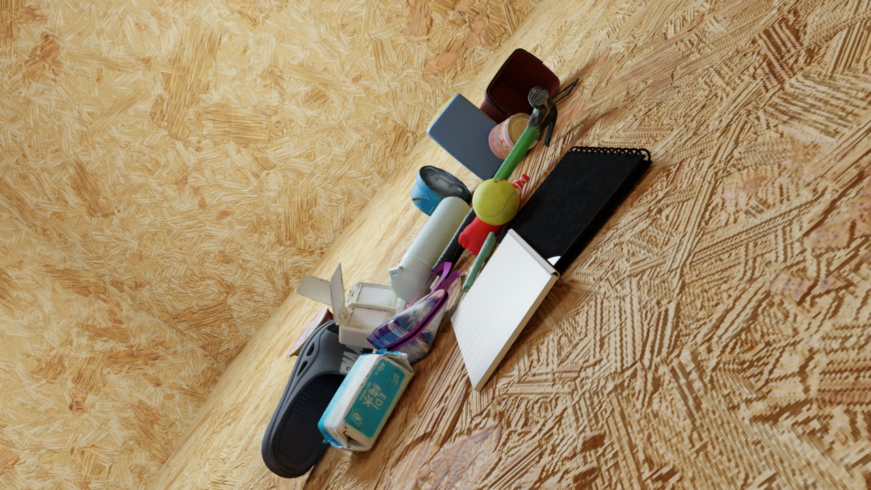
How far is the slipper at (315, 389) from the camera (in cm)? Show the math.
Edge pixels: (338, 326), (272, 472)
True size across the line of sight ≈ 23.9 cm
Size in the image = sqrt((338 - 272)^2 + (472 - 326)^2) = 160 px
Focal length ≈ 620 px
Distance from the camera = focal length * true size / size in the image = 620 * 23.9 / 160 = 92.6 cm
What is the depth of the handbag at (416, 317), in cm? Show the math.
Edge pixels: (378, 352), (459, 272)
True size across the line of sight ≈ 16.5 cm
Size in the image = sqrt((459 - 378)^2 + (352 - 272)^2) = 114 px
Distance from the camera = focal length * true size / size in the image = 620 * 16.5 / 114 = 89.7 cm
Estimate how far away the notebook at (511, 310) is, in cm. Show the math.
Edge pixels: (549, 262), (469, 378)
True size across the line of sight ≈ 16.1 cm
Size in the image = sqrt((549 - 469)^2 + (378 - 262)^2) = 141 px
Distance from the camera = focal length * true size / size in the image = 620 * 16.1 / 141 = 70.8 cm
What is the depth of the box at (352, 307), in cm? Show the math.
Edge pixels: (296, 288), (373, 348)
True size across the line of sight ≈ 15.5 cm
Size in the image = sqrt((373 - 296)^2 + (348 - 288)^2) = 98 px
Distance from the camera = focal length * true size / size in the image = 620 * 15.5 / 98 = 98.1 cm
